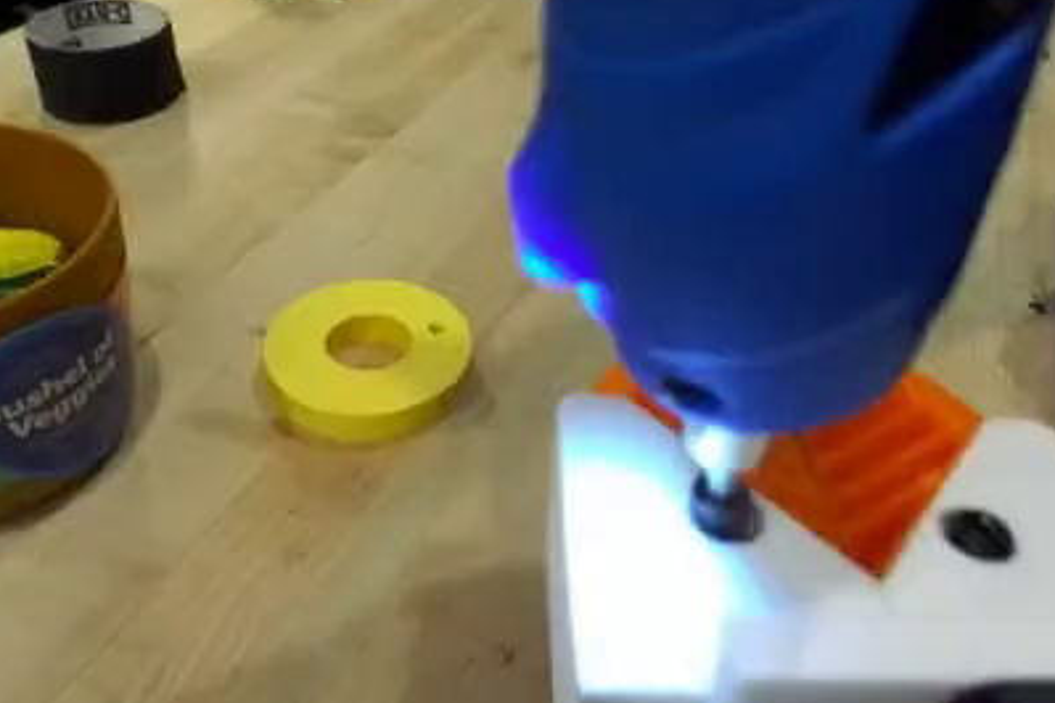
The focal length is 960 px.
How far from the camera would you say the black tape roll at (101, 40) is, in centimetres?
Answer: Roughly 58.8 centimetres from the viewpoint.
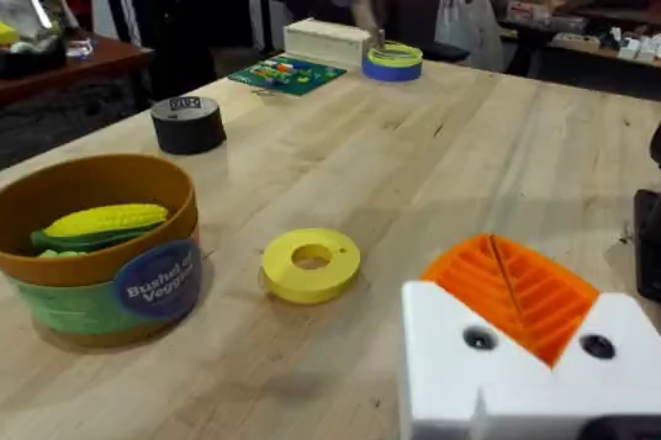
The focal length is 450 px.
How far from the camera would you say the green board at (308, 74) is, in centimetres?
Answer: Roughly 84.5 centimetres from the viewpoint.
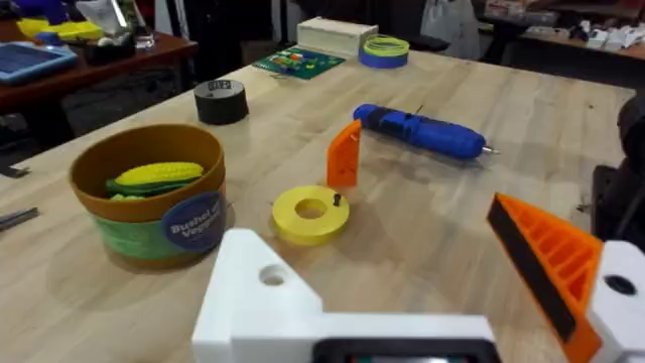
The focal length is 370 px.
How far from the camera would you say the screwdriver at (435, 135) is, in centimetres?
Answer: Roughly 52.9 centimetres from the viewpoint.
